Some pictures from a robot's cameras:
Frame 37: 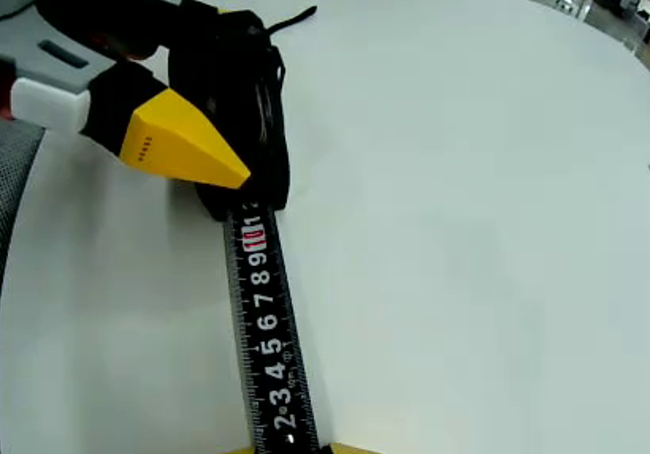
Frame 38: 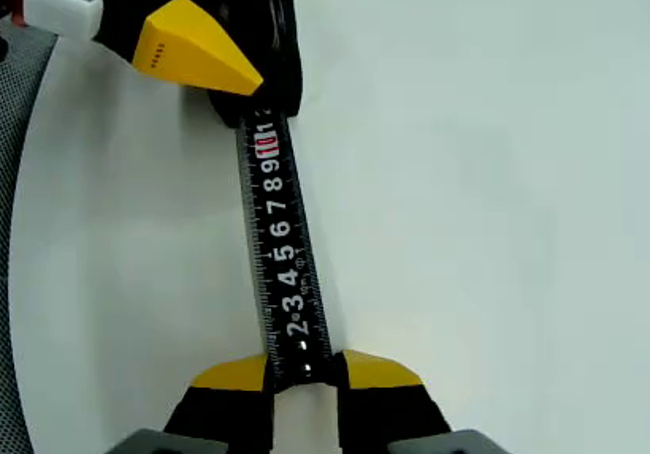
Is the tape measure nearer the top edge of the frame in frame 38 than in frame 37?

Yes

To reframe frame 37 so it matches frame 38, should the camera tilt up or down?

Down

